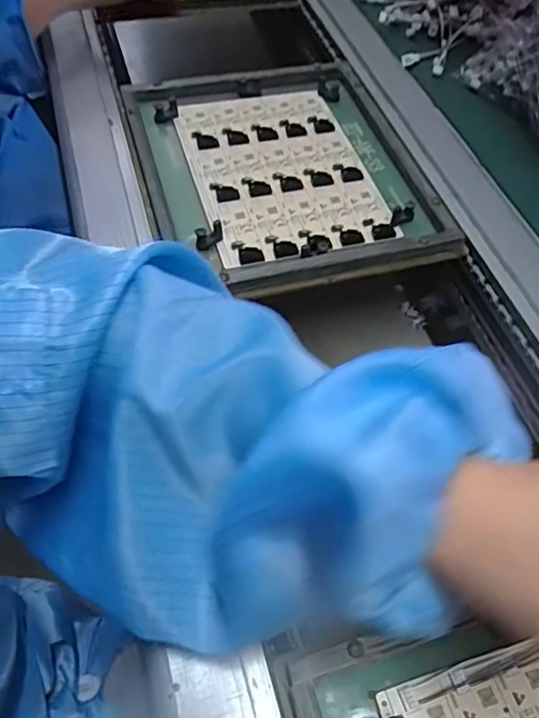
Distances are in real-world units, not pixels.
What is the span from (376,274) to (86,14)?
1.185 feet

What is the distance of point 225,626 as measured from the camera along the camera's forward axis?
22.1 cm

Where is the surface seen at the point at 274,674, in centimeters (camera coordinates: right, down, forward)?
(0.2, 14.0, 23.1)

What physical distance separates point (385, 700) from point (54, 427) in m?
0.18

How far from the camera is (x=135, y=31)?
2.344 ft

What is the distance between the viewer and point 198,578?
0.735ft

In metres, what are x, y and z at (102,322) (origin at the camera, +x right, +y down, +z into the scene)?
(-0.066, -0.013, 0.231)

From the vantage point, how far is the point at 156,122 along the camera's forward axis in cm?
49.0

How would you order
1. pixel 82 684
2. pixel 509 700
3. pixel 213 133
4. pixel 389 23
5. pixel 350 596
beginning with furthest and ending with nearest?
pixel 389 23
pixel 213 133
pixel 82 684
pixel 509 700
pixel 350 596

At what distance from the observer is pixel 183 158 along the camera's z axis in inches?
18.21

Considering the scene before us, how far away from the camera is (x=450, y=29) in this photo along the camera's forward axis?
0.55 metres

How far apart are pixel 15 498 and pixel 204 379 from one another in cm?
14.6

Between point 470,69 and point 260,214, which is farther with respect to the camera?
point 470,69

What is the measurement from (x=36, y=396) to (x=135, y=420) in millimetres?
41

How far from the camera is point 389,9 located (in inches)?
23.01

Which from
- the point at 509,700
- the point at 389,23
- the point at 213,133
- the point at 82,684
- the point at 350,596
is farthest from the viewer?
the point at 389,23

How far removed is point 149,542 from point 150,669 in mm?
58

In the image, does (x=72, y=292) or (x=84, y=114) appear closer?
(x=72, y=292)

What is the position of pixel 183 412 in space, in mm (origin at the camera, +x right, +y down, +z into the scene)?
(-32, 21, 211)

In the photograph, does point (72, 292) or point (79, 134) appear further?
point (79, 134)

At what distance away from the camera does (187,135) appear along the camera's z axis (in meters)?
0.48

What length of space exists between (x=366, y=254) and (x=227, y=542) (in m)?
0.25

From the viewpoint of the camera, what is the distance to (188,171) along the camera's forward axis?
1.471 ft
